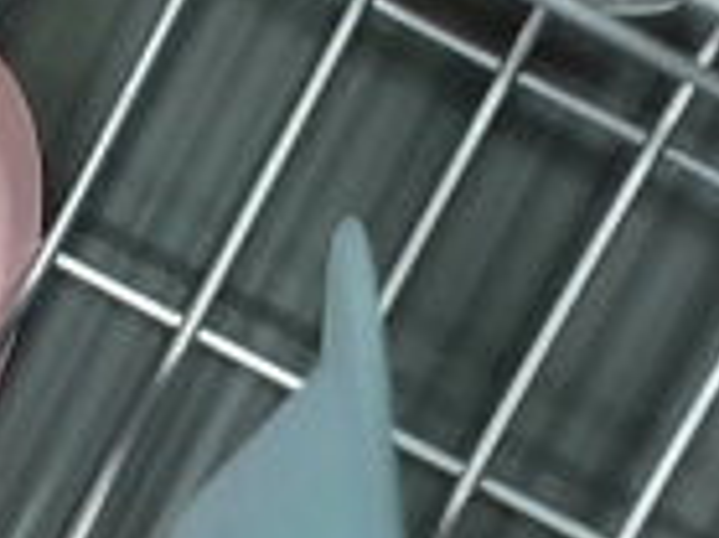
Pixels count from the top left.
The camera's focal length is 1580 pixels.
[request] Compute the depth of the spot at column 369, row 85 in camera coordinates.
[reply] 318 mm.
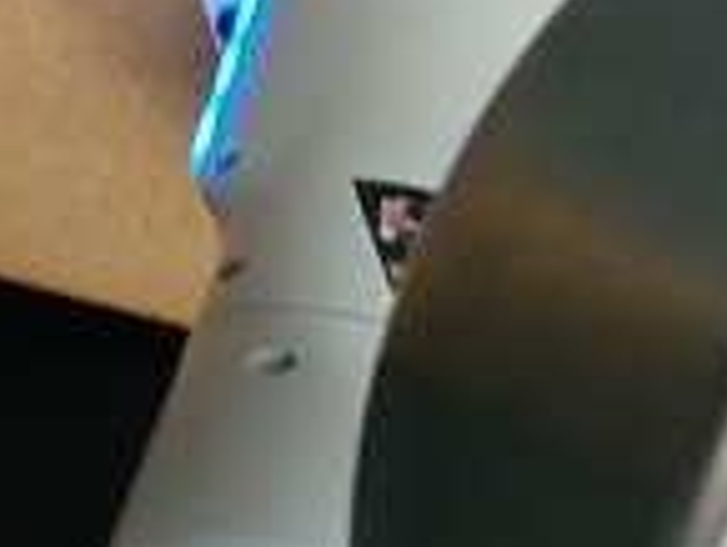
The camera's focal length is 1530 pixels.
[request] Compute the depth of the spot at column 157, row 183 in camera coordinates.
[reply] 638 mm.
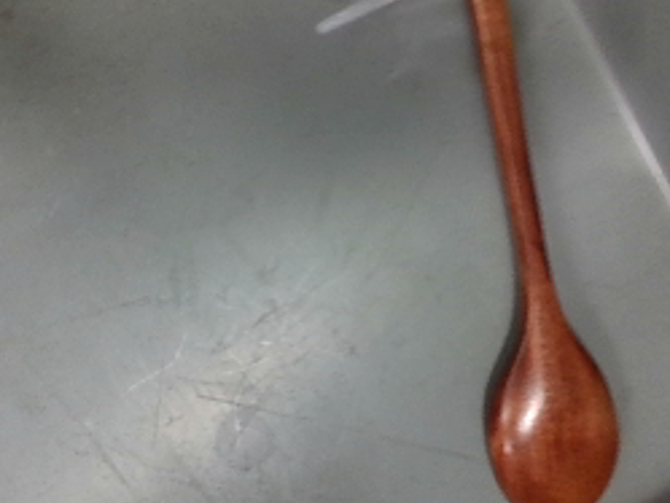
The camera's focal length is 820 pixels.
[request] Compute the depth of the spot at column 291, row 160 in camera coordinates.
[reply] 247 mm.
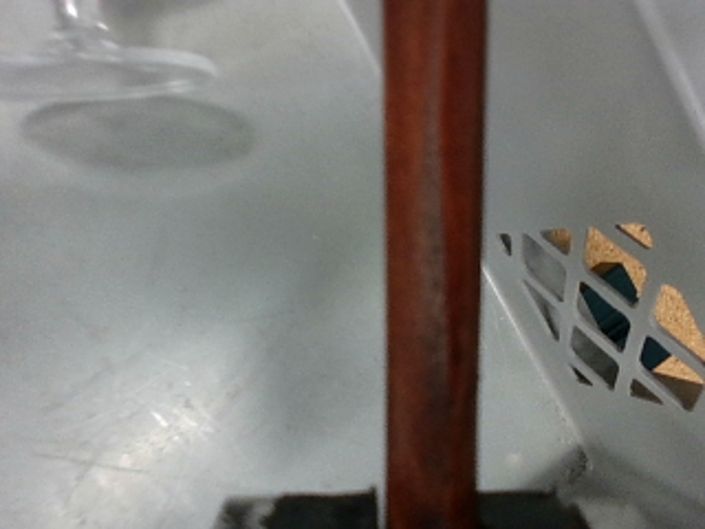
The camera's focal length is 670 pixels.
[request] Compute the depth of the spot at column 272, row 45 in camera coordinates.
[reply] 221 mm.
